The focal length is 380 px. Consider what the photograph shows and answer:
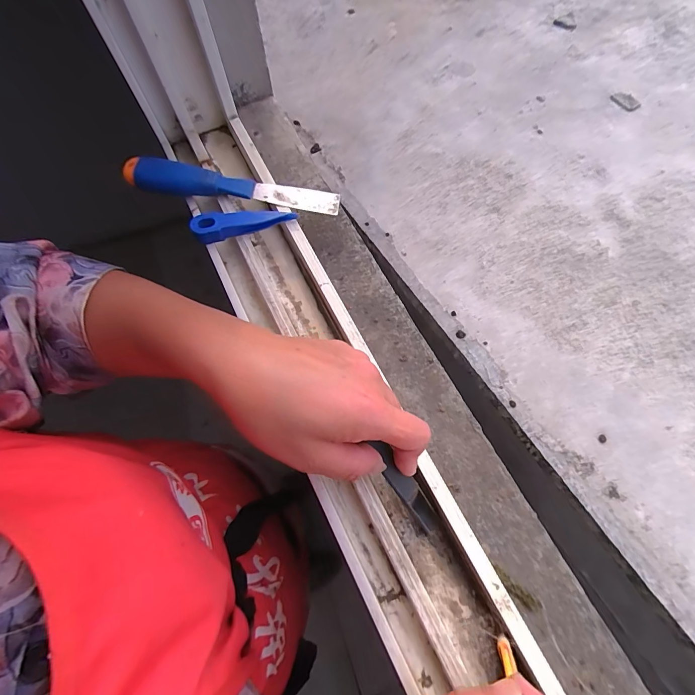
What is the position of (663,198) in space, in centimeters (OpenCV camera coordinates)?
(182.1, -86.1, 217.6)

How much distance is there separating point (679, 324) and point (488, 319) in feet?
3.240

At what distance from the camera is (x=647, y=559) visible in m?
1.811

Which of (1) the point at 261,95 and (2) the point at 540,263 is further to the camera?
(2) the point at 540,263

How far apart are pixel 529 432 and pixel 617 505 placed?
510 mm

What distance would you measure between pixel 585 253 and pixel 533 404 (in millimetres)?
951

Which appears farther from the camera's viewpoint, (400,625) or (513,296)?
(513,296)

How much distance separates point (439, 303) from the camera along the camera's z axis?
230.1 cm

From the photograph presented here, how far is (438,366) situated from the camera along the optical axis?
0.313 meters

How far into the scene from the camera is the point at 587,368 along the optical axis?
2110mm

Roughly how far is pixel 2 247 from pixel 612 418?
246.8 cm

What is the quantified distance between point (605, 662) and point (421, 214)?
245.4 centimetres

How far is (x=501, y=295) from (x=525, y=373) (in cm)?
48.2

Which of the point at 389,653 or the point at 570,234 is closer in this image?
the point at 389,653

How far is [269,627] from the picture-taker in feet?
1.127

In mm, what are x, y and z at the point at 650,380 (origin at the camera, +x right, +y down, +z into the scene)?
(1629, 180, 2027)

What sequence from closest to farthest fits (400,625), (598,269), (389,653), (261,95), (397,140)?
(389,653), (400,625), (261,95), (598,269), (397,140)

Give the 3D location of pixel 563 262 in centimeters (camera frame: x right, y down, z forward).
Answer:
(129.4, -50.6, 225.3)

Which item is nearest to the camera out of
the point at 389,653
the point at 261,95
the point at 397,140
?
the point at 389,653

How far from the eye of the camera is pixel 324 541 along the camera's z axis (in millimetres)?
1088

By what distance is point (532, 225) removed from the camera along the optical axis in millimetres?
2332

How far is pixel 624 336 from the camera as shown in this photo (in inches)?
83.11

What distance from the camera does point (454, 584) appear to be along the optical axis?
251 millimetres
